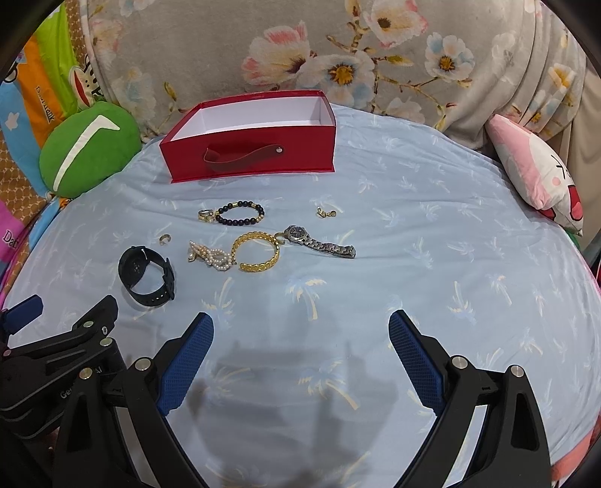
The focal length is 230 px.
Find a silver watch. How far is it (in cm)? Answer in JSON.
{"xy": [317, 246], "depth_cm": 27.5}
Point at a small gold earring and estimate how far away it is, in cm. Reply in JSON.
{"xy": [323, 214], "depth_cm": 32.2}
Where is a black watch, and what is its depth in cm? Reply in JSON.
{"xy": [147, 277], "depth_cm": 24.3}
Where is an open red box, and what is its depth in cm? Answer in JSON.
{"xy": [249, 148], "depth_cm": 36.4}
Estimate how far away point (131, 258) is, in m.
0.22
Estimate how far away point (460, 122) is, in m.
0.49
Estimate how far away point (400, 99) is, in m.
0.52
